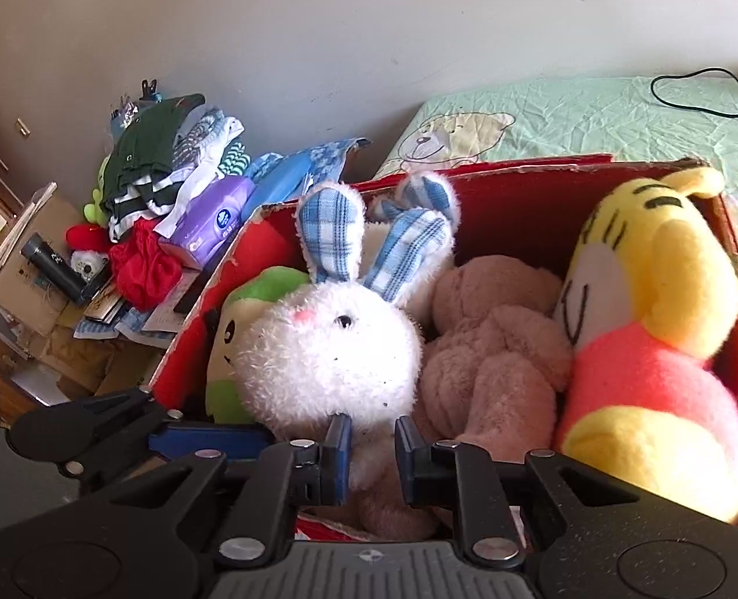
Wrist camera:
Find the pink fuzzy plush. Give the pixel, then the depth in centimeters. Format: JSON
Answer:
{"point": [487, 358], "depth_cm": 17.6}
